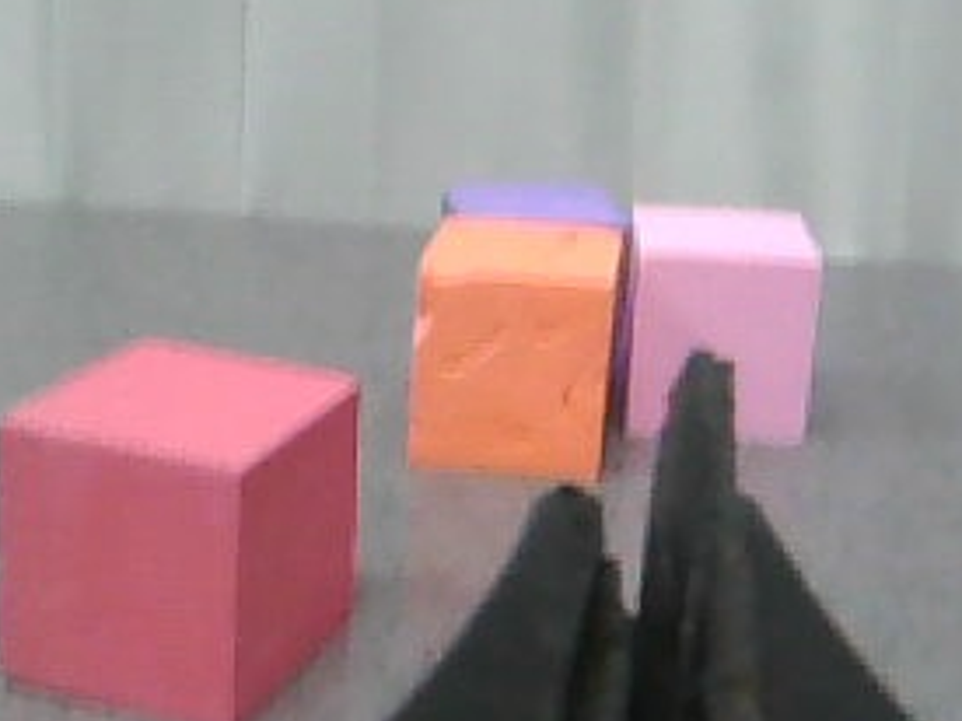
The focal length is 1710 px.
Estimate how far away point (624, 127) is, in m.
0.80
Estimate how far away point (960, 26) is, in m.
0.78
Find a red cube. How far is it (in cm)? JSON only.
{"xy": [183, 477], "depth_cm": 36.5}
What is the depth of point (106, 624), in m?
0.38
